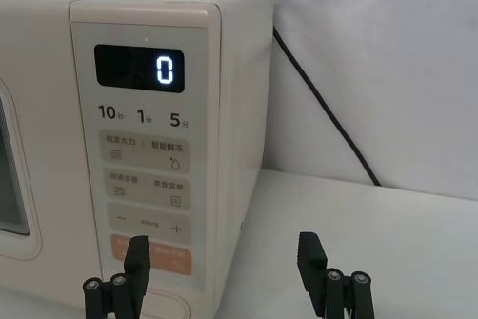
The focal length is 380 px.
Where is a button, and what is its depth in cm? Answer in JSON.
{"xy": [171, 228], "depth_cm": 24.1}
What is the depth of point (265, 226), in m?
0.43
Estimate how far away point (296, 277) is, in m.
0.36
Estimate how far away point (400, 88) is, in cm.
44.6
